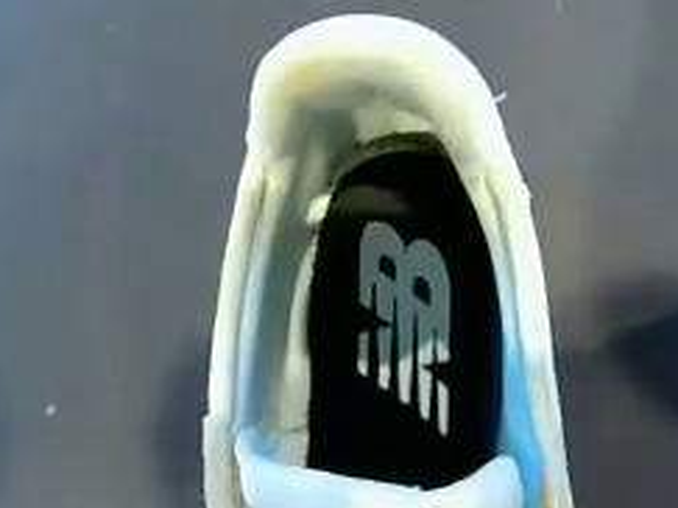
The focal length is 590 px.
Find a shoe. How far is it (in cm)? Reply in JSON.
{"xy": [383, 445], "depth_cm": 16.6}
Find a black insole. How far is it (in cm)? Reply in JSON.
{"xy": [403, 305], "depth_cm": 16.2}
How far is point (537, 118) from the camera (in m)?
0.210
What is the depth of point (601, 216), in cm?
21.0
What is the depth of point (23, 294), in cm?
21.1
